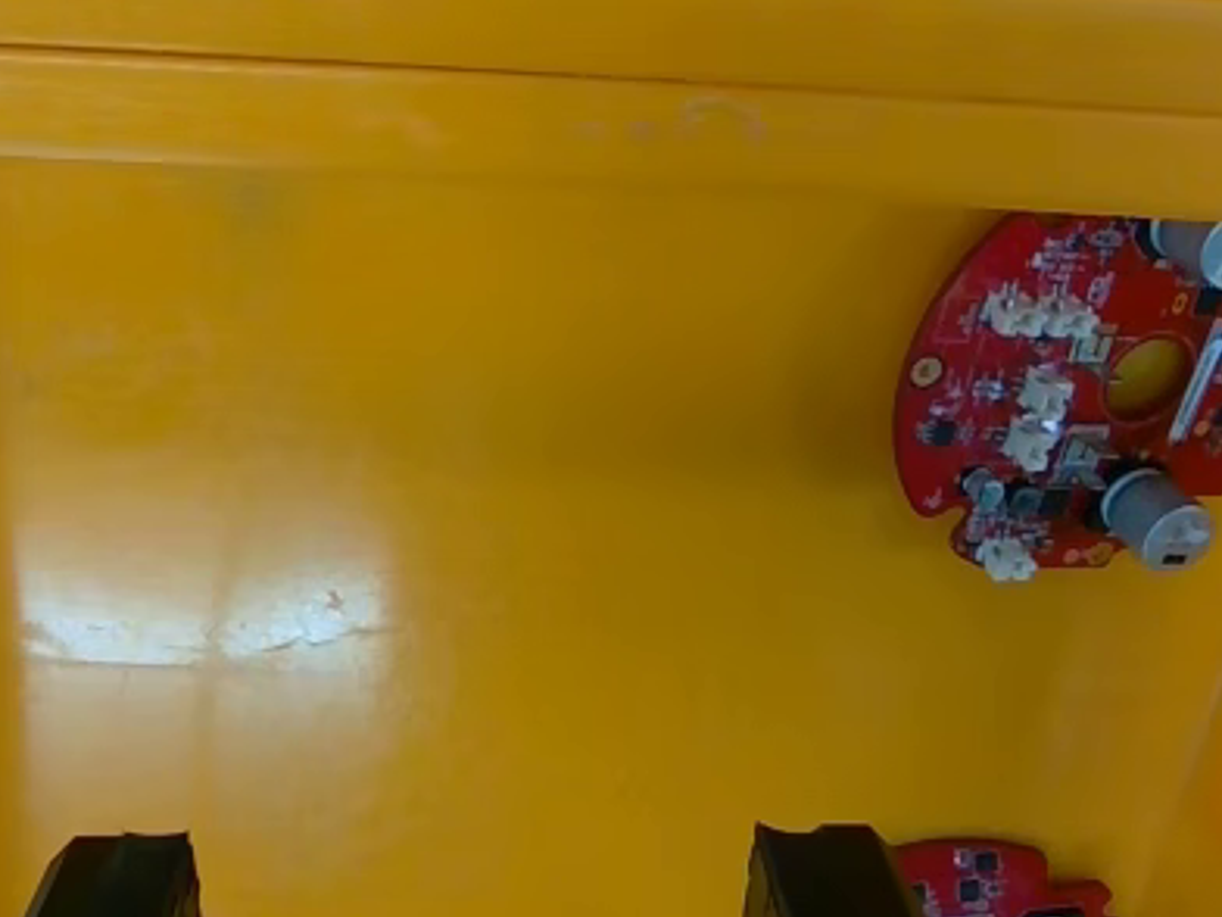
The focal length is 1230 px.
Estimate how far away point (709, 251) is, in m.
0.242
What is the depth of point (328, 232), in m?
0.240
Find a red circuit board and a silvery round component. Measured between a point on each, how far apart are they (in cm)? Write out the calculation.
Red circuit board: pixel (955, 400), depth ≈ 23.8 cm
Silvery round component: pixel (1148, 513), depth ≈ 24.2 cm
Gap in the image plane ≈ 4.7 cm
Depth gap = 24.2 − 23.8 = 0.4 cm
Distance = √(gap in the image plane² + depth gap²) = √(4.7² + 0.4²) = 4.7 cm
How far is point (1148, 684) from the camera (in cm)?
28.6
